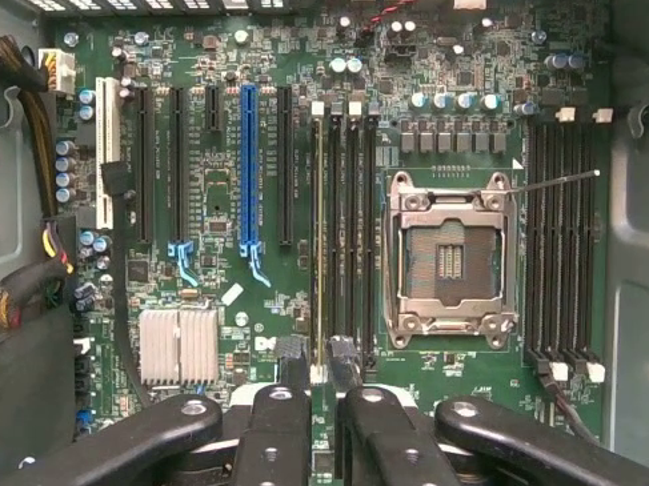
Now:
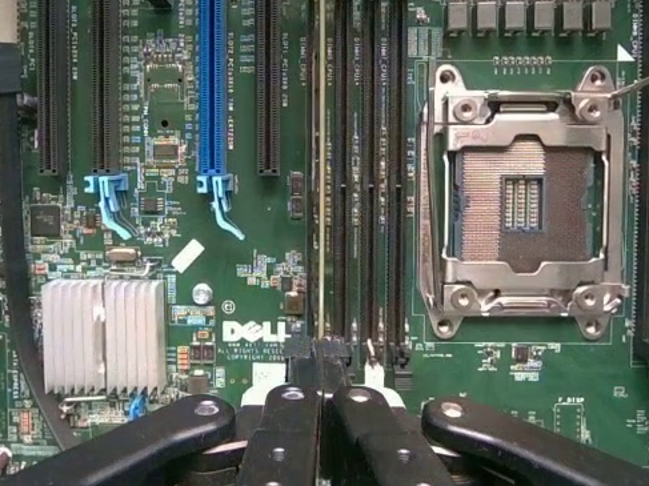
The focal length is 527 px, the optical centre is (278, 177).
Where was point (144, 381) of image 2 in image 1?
[205, 376]
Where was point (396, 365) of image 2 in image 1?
[367, 366]
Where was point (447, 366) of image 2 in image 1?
[401, 367]
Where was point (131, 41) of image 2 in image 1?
[195, 154]
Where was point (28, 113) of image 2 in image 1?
[128, 202]
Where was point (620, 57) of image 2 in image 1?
[514, 166]
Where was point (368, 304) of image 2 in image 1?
[350, 326]
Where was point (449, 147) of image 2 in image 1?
[402, 226]
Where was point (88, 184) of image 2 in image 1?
[171, 250]
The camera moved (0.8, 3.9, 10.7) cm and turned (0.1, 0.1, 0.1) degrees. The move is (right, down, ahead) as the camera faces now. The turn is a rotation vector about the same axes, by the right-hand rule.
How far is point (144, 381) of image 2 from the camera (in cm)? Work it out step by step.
Same point in image 1: (205, 376)
Lens distortion: small
Without the rotation = (205, 376) rotated by (-0.1, -0.1, -0.1) degrees = (204, 377)
Parallax in x = 204 - 144 = 60 px
Pixels from centre = 204 - 278 = -74 px
Depth = (focal length * move right - pixels from centre * move ahead) / parallax = (527 * 0.8 - (-74) * 10.7) / 60 = (421.6 - (-791.8)) / 60 = 1213.4 / 60 = 20.2 cm
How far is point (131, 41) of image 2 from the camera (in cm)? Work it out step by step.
Same point in image 1: (195, 154)
Lens distortion: small
Without the rotation = (195, 154) rotated by (-0.1, -0.1, -0.1) degrees = (194, 155)
Parallax in y = 155 - 41 = 114 px
Pixels from centre = 155 - 177 = -22 px
Depth = (focal length * move down - pixels from centre * move ahead) / parallax = (527 * 3.9 - (-22) * 10.7) / 114 = (2055.3 - (-235.4)) / 114 = 2290.7 / 114 = 20.1 cm
